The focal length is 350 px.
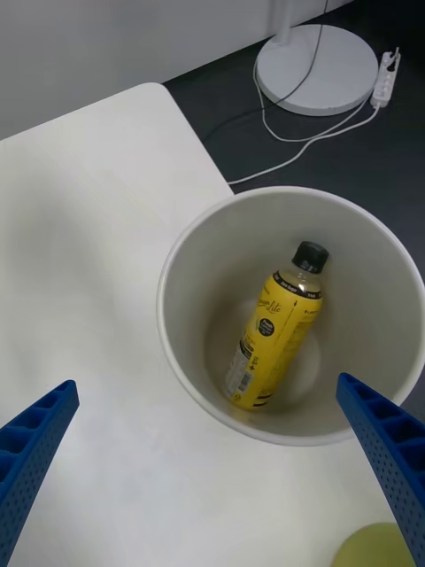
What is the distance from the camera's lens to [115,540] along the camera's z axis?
0.410 m

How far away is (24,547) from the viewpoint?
1.343 feet

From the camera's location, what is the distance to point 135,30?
4.547ft

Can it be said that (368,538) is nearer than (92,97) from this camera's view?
Yes

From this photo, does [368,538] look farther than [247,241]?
Yes

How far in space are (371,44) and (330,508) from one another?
2.084 m

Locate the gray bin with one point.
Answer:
(178, 346)

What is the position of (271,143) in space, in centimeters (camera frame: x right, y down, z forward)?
(27.6, -63.2, 153.0)

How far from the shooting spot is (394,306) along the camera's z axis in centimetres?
29.7

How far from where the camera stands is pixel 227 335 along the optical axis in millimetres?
495

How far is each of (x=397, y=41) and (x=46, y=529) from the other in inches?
90.50

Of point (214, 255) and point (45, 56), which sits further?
point (45, 56)

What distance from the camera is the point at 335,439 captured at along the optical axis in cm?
23.0

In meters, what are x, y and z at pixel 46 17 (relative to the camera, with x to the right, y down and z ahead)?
(-0.568, -0.941, 1.204)

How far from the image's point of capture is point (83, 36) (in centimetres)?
131.2

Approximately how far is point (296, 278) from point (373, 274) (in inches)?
2.76

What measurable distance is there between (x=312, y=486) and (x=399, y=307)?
0.263 meters

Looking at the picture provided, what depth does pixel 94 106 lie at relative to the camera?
2.198 ft
